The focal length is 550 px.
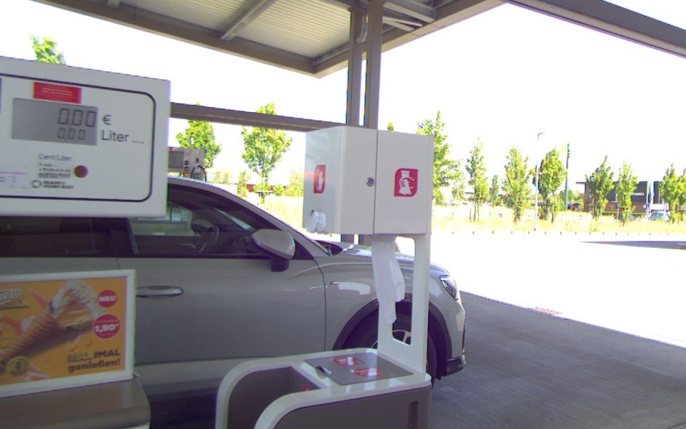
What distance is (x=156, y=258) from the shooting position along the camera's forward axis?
9.87ft

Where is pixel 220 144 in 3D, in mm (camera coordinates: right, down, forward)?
(-6131, -3460, 29359)

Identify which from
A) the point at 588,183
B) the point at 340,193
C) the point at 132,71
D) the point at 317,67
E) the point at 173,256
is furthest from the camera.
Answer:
the point at 588,183

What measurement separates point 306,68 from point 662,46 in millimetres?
12183

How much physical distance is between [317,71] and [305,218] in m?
13.5

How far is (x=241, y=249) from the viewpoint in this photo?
325 cm

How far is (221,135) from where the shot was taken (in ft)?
96.1

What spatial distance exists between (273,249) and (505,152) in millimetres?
31684

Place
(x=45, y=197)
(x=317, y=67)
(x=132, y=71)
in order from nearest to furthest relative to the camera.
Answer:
(x=45, y=197) < (x=132, y=71) < (x=317, y=67)

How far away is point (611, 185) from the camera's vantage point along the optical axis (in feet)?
132

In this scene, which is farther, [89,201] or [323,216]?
[323,216]

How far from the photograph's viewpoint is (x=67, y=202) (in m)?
1.48

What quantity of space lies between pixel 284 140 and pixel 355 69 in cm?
1528

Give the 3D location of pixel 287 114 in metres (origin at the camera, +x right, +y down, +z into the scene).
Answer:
(-0.84, -1.52, 8.87)

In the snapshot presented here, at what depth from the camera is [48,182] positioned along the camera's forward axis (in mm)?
1259

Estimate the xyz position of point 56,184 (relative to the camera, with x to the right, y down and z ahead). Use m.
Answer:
(-0.70, -0.07, 1.48)

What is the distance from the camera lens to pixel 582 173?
45061mm

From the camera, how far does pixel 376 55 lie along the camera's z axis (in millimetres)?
1949

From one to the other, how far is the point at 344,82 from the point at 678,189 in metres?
50.8

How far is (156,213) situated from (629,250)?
15.2 m

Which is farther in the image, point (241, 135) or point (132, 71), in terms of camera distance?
point (241, 135)

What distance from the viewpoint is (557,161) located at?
36651 millimetres

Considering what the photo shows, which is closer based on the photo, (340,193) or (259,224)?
(340,193)
